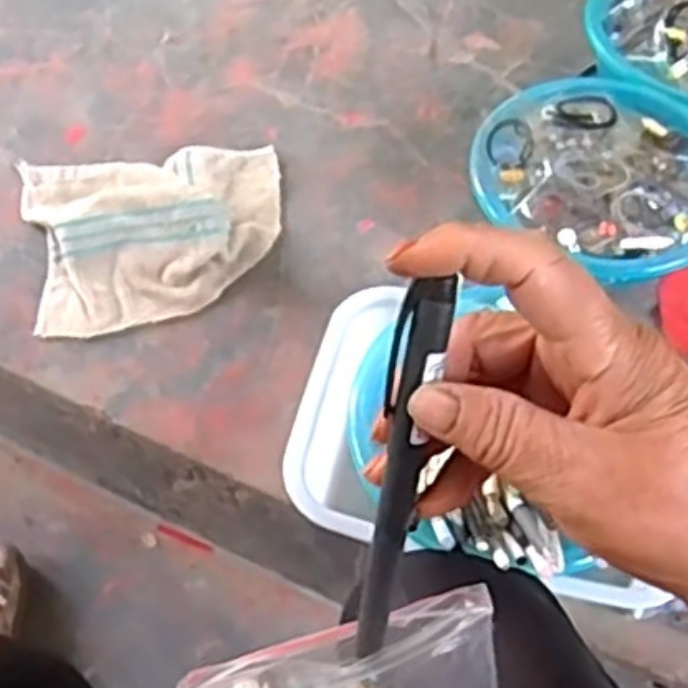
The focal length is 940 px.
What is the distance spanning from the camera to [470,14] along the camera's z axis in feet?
3.521

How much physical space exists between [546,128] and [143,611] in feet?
1.885

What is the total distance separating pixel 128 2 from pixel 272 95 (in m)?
0.221

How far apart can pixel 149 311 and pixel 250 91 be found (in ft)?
0.972

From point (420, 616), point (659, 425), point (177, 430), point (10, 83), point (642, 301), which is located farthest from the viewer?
point (10, 83)

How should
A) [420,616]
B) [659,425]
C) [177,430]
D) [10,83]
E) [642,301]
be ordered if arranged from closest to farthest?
[659,425]
[420,616]
[177,430]
[642,301]
[10,83]

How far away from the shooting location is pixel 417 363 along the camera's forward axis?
280mm

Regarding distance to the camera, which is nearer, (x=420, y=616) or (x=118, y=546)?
(x=420, y=616)

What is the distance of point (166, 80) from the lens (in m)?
0.994

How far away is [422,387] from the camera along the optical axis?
0.913ft

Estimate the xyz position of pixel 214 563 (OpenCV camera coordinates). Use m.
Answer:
(-0.122, 0.206, 0.878)

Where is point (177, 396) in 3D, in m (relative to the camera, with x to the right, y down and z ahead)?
(-0.139, 0.044, 0.786)

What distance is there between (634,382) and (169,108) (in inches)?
31.36

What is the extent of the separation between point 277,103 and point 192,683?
0.760m

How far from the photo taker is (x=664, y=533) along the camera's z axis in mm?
257

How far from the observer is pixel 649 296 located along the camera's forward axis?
0.854m

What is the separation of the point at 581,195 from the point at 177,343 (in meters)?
0.363

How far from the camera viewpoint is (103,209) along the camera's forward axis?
0.846 metres

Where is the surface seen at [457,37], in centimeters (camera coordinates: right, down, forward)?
(12.4, -33.6, 104.9)

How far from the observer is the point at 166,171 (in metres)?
0.890

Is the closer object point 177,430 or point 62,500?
point 177,430

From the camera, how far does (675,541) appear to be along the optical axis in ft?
0.844

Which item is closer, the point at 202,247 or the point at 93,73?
the point at 202,247
